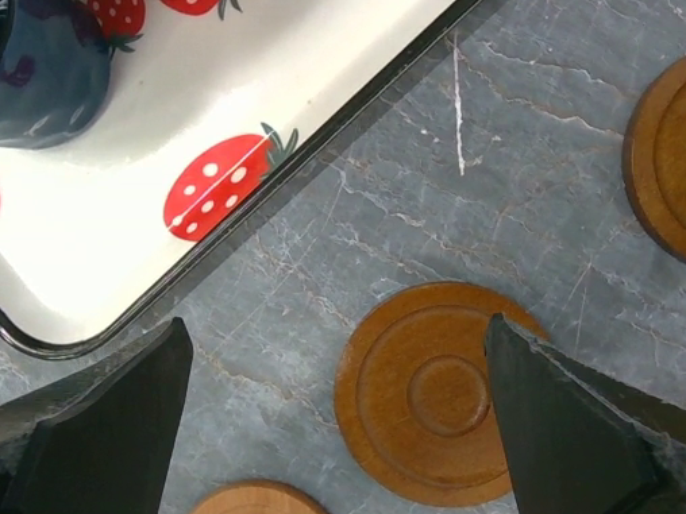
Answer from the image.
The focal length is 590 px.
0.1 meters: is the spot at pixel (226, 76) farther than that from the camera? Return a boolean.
true
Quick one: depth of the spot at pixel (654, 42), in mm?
The spot at pixel (654, 42) sits about 273 millimeters away.
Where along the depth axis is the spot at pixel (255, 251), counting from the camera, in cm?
It's about 29.6 centimeters away.
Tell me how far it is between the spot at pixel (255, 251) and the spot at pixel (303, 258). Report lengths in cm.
About 2.4 centimeters.
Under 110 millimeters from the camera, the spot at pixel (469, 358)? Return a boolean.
false
